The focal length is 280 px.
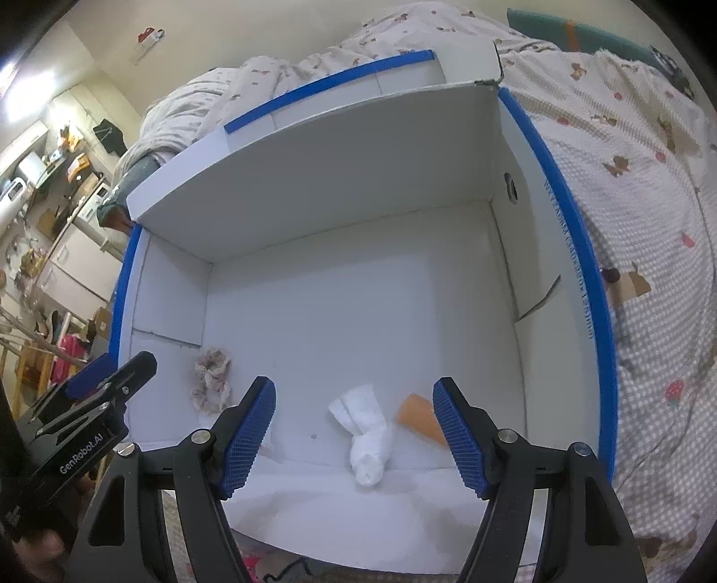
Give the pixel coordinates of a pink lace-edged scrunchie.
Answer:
[212,379]

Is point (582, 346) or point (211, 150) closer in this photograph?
point (582, 346)

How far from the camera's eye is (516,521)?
0.04 meters

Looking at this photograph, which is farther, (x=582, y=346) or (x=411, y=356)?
(x=411, y=356)

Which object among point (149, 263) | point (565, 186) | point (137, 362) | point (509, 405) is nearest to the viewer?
point (565, 186)

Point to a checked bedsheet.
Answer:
[663, 269]

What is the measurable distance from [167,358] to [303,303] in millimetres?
161

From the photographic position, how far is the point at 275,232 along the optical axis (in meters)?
0.26

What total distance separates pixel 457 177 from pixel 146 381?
271mm

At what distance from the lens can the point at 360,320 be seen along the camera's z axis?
0.748 feet

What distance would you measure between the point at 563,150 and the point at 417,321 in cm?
31.7

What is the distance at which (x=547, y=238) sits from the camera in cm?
11.1

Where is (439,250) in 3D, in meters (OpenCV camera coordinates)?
(0.070, -0.050, 0.218)

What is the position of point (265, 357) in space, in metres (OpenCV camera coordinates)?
(-0.086, 0.044, 0.251)

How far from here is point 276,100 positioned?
0.31 m

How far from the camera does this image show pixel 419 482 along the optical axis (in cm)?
15.9

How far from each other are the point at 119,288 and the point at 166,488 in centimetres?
22.8

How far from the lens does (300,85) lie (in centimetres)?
76.6

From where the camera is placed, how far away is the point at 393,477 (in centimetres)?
17.1

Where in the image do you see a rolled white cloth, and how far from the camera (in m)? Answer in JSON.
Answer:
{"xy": [368, 433], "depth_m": 0.183}
